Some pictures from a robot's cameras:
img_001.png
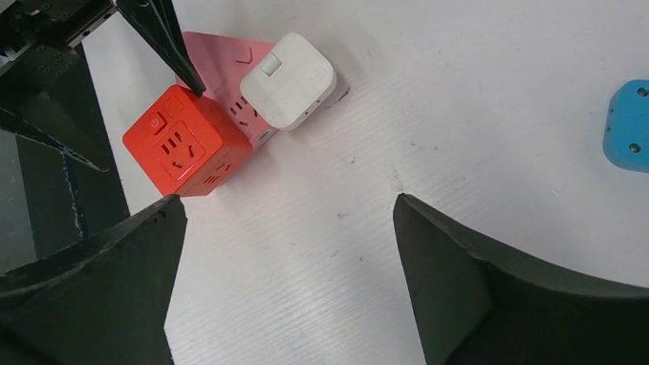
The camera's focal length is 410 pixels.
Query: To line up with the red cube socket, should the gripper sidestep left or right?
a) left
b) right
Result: a
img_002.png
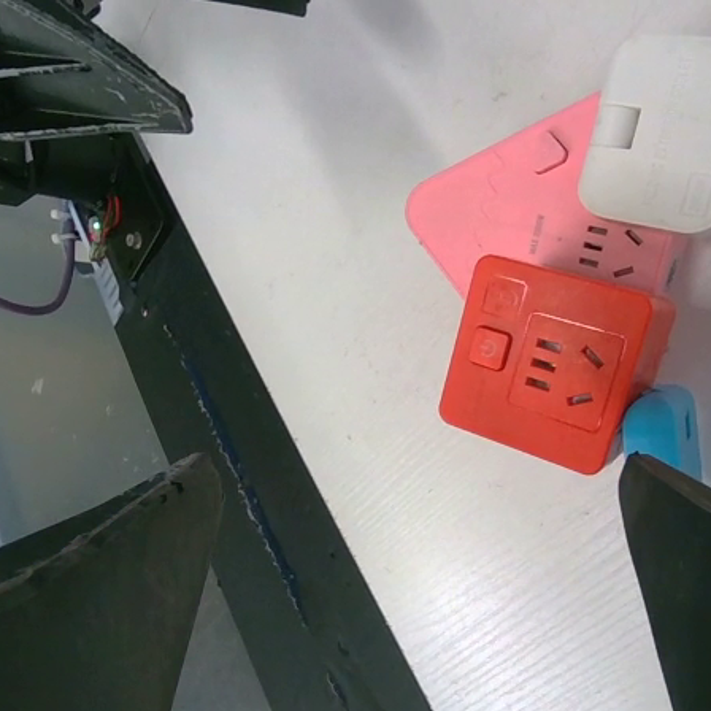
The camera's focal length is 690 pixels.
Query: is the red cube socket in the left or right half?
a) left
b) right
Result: b
